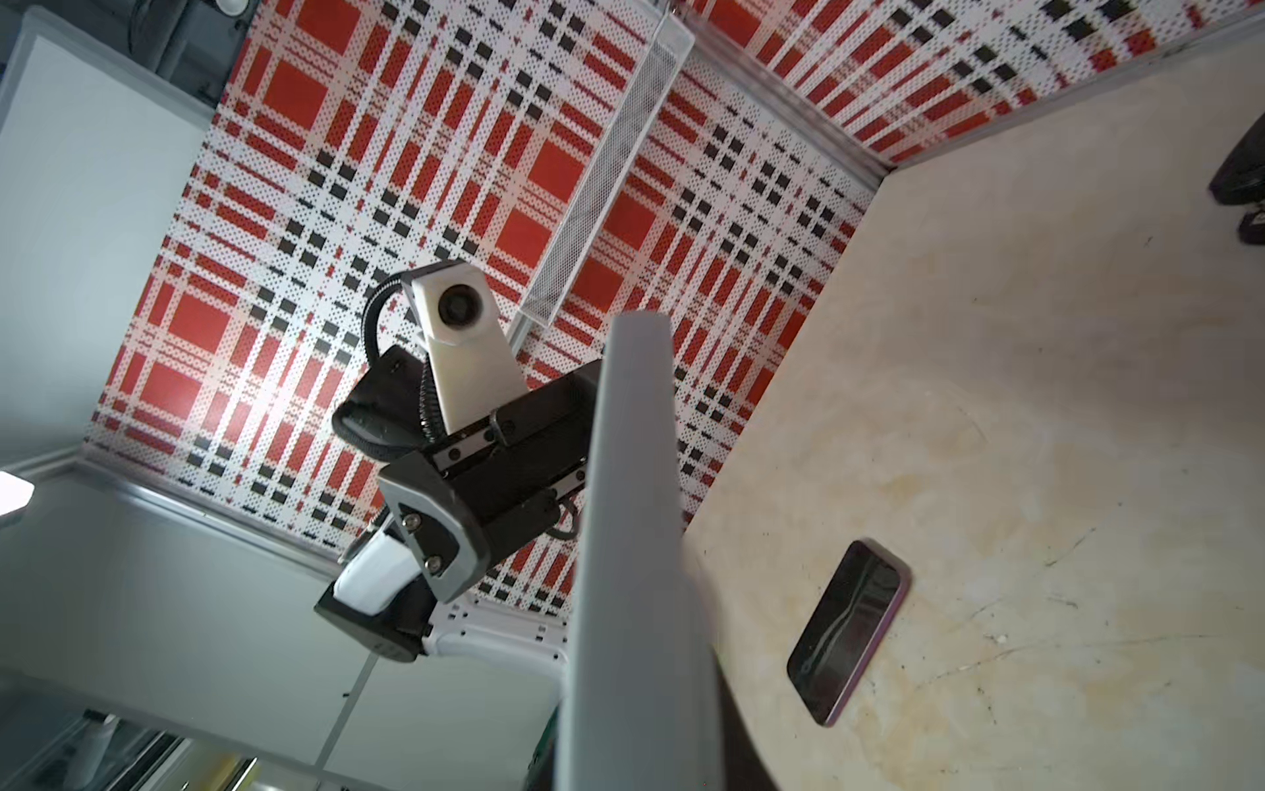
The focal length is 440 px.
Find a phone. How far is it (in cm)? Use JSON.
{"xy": [867, 588], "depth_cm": 40.3}
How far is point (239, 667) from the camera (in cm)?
80.4
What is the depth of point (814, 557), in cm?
49.2
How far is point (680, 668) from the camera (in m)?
0.05
